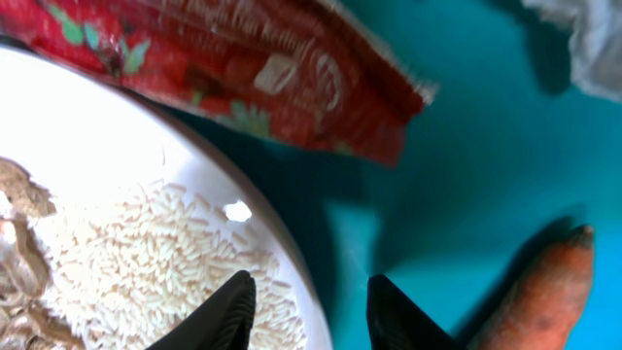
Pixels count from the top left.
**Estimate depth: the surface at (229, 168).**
About 9.2 cm

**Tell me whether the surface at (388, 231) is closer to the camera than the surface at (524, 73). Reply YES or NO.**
NO

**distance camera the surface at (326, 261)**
About 10.2 cm

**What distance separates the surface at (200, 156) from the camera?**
About 8.9 cm

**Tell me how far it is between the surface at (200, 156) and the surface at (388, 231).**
About 5.9 cm

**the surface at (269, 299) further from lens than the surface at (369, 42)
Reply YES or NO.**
YES

